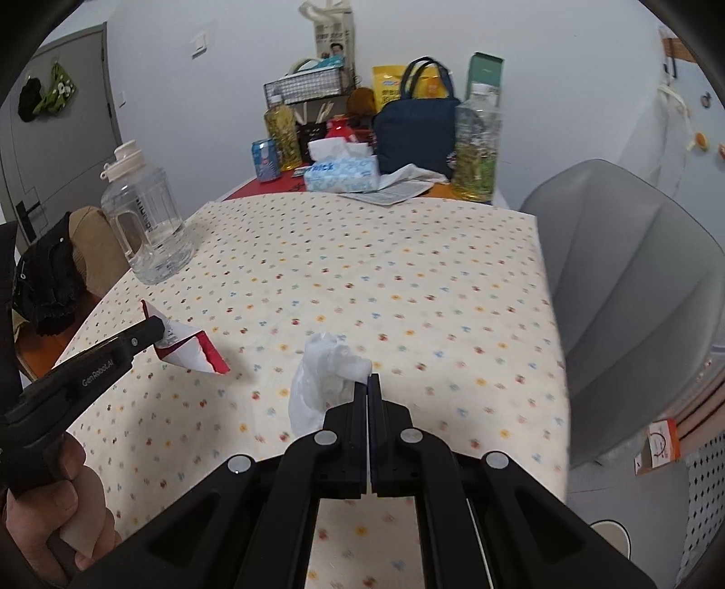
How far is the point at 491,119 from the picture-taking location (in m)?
0.359

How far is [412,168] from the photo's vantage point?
0.513 metres

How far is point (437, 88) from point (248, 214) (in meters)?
0.551

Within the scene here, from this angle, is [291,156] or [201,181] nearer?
[291,156]

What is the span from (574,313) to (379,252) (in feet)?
1.389

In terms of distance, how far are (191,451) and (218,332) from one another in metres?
0.133

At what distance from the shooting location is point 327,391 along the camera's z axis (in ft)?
0.445

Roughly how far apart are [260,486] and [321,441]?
23mm

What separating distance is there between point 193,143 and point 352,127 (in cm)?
77.9

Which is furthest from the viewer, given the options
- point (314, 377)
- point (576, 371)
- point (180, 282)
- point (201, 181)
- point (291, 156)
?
point (201, 181)

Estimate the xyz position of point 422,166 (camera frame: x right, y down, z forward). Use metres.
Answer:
(0.127, -0.308, 0.526)

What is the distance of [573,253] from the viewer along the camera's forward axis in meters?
0.422

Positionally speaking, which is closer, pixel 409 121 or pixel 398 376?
pixel 398 376

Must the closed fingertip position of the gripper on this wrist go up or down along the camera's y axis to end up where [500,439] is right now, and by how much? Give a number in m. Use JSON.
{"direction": "down", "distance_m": 0.060}

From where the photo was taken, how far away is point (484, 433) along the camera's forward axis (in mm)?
181

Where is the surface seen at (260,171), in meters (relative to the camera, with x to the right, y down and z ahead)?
(-0.260, -0.355, 0.612)

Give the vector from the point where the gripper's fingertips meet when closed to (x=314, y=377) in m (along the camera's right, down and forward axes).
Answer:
(-0.025, -0.003, 0.007)

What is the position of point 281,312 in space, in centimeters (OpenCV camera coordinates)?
(-8.6, 0.2, 28.7)

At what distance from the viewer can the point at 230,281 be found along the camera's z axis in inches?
13.17

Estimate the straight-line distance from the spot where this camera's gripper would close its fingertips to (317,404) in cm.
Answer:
2.9

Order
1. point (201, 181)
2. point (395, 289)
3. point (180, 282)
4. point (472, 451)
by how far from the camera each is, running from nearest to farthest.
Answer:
point (472, 451)
point (395, 289)
point (180, 282)
point (201, 181)

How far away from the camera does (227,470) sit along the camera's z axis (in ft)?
0.198

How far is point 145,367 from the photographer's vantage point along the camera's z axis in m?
0.241

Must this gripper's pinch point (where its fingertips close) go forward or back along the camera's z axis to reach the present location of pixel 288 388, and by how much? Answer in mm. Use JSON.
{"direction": "forward", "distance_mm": 92}

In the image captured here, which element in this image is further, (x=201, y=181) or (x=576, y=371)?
(x=201, y=181)

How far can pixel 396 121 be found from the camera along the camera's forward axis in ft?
1.579
